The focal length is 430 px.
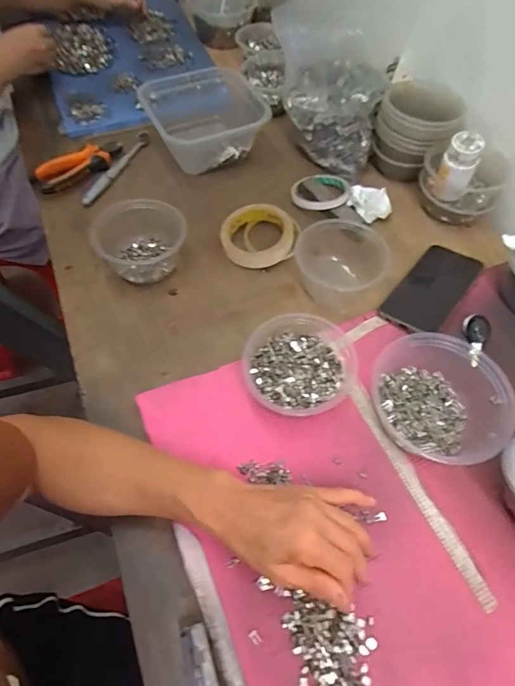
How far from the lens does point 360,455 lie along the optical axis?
1.440ft

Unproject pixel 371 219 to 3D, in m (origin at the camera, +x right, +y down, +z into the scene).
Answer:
(0.167, -0.181, 0.628)

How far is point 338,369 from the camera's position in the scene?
454mm

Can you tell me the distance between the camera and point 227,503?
357mm

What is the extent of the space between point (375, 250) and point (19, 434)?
0.499 m

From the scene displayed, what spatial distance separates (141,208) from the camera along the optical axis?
0.559 metres

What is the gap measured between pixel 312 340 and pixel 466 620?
288mm

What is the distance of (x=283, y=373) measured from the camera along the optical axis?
438mm

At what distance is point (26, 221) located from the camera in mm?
865

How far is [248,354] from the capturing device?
17.87 inches

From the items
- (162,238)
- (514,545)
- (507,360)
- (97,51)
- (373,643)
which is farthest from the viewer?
(97,51)

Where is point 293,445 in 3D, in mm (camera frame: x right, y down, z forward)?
(38, 106, 445)

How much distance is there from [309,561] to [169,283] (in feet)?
1.215

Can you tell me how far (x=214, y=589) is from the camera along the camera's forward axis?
37.7 centimetres

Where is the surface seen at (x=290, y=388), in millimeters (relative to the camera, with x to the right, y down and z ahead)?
(33, 46, 431)

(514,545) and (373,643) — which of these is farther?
(514,545)

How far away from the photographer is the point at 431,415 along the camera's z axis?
0.454 meters

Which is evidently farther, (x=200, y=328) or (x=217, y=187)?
(x=217, y=187)

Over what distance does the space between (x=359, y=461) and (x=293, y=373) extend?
0.112 meters

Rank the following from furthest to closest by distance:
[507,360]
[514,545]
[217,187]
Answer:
[217,187] > [507,360] > [514,545]

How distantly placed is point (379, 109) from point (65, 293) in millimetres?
523

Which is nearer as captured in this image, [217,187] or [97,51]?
[217,187]

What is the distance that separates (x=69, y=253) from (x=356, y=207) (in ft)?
1.351
